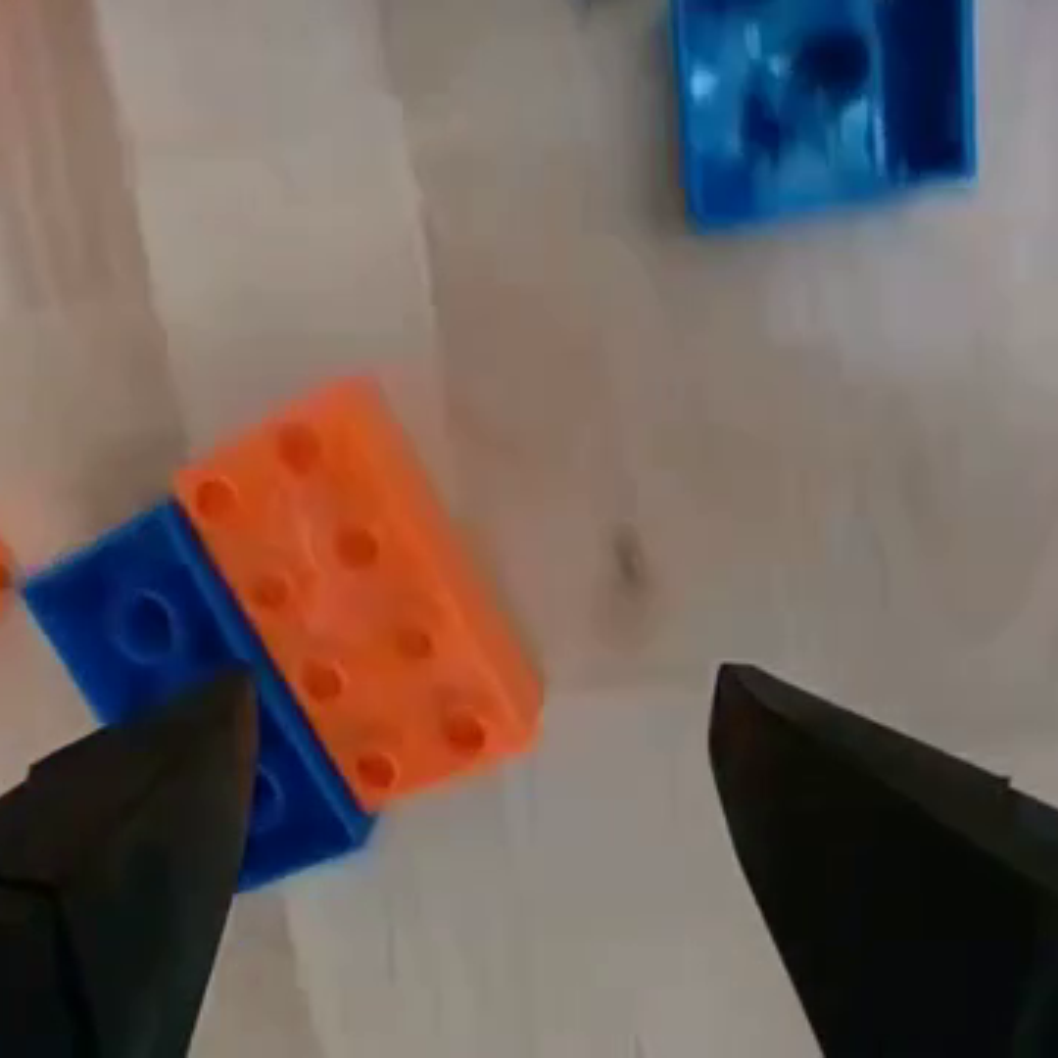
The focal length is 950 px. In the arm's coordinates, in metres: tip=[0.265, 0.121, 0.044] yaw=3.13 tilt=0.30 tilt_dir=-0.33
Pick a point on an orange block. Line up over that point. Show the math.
Orange block: pixel (360, 586)
Spot straight below the gripper: (561, 566)
Gap right in the image ≈ -0.028 m
Gap up in the image ≈ 0.001 m
Image right, in the arm's axes = (cos(yaw), sin(yaw)) = (cos(3.13), sin(3.13)) = (-1.000, 0.012)
Image up, in the arm's axes = (-sin(yaw), cos(yaw)) = (-0.012, -1.000)
Move = gap right · image right + gap up · image up = -0.028 · (-1.000, 0.012) + 0.001 · (-0.012, -1.000) = (0.028, -0.001) m
Target = tip + move = (0.265, 0.121) + (0.028, -0.001) = (0.293, 0.120) m
Distance to move = √(0.028² + (-0.001)²) = 0.028 m
Lined up before moving (within 0.02 m)? 0.028 ≥ 0.02, so no
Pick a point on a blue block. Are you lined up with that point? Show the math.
Blue block: pixel (145, 633)
Spot straight below the gripper: (561, 566)
Gap right in the image ≈ -0.063 m
Gap up in the image ≈ -0.010 m
Image right, in the arm's axes = (cos(yaw), sin(yaw)) = (cos(3.13), sin(3.13)) = (-1.000, 0.012)
Image up, in the arm's axes = (-sin(yaw), cos(yaw)) = (-0.012, -1.000)
Move = gap right · image right + gap up · image up = -0.063 · (-1.000, 0.012) + (-0.010) · (-0.012, -1.000) = (0.063, 0.009) m
Target = tip + move = (0.265, 0.121) + (0.063, 0.009) = (0.328, 0.130) m
Distance to move = √(0.063² + 0.009²) = 0.064 m
Lined up (within 0.02 m)? 0.064 ≥ 0.02, so no
